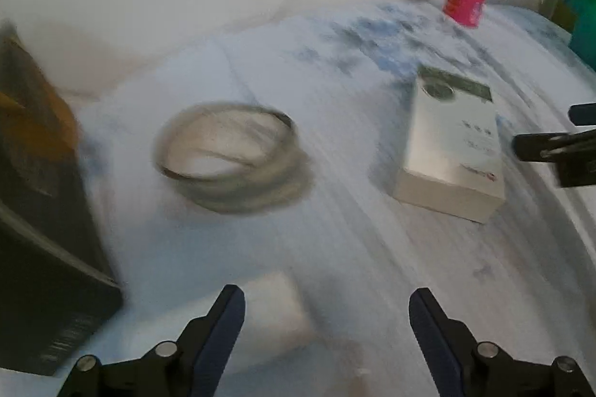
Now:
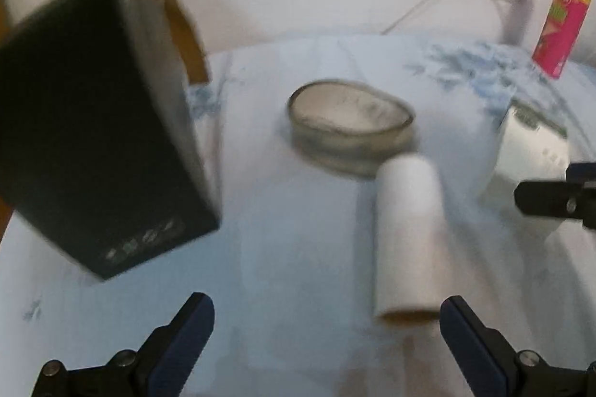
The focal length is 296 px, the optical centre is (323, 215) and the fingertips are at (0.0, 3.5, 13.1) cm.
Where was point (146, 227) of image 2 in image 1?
[61, 329]
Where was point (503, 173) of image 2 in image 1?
[418, 160]
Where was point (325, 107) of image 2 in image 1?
[201, 141]
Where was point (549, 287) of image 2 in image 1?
[493, 284]
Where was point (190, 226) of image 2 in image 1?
[99, 313]
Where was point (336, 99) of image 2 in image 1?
[210, 128]
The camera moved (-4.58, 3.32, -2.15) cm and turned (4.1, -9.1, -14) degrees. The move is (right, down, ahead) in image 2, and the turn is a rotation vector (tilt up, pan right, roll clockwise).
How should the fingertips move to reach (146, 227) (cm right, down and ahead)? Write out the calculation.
Match in image 1: (61, 329)
Lens distortion: too large to triangulate
Depth ≈ 16.4 cm
Right of the camera ≈ -11.3 cm
Down from the camera ≈ 0.8 cm
From the fingertips = (right, down, depth) − fingertips = (-11.3, 0.8, 16.4) − (0.0, 3.5, 13.1) = (-11.3, -2.7, 3.3) cm
Would the fingertips close on that exact spot? no
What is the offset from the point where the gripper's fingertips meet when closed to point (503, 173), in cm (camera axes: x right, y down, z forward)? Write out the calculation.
Match in image 1: (418, 160)
Lens distortion: too large to triangulate
Depth ≈ 19.4 cm
Right of the camera ≈ 13.7 cm
Down from the camera ≈ -3.2 cm
From the fingertips = (right, down, depth) − fingertips = (13.7, -3.2, 19.4) − (0.0, 3.5, 13.1) = (13.7, -6.7, 6.3) cm
Would the fingertips close on that exact spot? no
